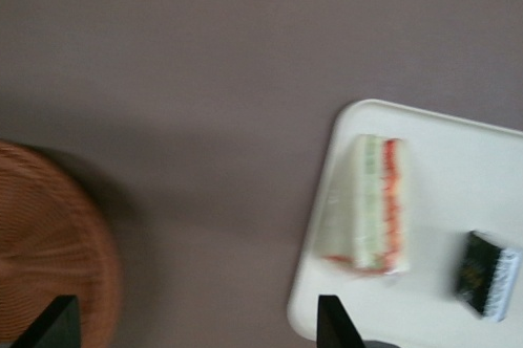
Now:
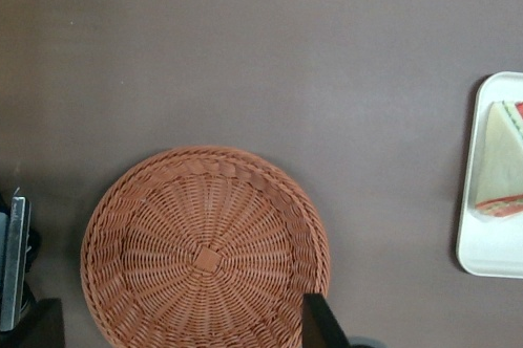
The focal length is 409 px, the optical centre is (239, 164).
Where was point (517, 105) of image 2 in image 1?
[386, 142]
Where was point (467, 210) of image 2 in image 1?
[310, 260]
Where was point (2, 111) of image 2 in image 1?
out of view
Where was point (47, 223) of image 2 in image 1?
out of view
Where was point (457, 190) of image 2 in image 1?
[300, 234]
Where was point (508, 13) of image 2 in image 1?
[390, 26]
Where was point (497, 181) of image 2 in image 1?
[338, 233]
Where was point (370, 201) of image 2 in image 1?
[193, 231]
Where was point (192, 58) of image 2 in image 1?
[3, 35]
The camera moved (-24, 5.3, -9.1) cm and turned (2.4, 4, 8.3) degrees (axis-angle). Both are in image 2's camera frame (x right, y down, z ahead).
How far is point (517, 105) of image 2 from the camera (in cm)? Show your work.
Same point in image 1: (386, 142)
Lens distortion: small
With the camera's turn undone = (386, 142) rotated by (-2.4, -4, -8.3) degrees = (351, 141)
Parallax in x = 351 - 517 = -166 px
Pixels from centre = 351 - 239 = 112 px
Depth = (focal length * move right - pixels from centre * move ahead) / parallax = (409 * (-24) - 112 * (-9.1)) / (-166) = (-9816 - (-1019.2)) / (-166) = -8796.8 / (-166) = 53.0 cm
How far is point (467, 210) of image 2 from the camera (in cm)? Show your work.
Same point in image 1: (310, 260)
Lens distortion: small
With the camera's turn undone = (310, 260) rotated by (-2.4, -4, -8.3) degrees = (296, 268)
Parallax in x = 296 - 467 = -171 px
Pixels from centre = 296 - 239 = 57 px
Depth = (focal length * move right - pixels from centre * move ahead) / parallax = (409 * (-24) - 57 * (-9.1)) / (-171) = (-9816 - (-518.7)) / (-171) = -9297.3 / (-171) = 54.4 cm
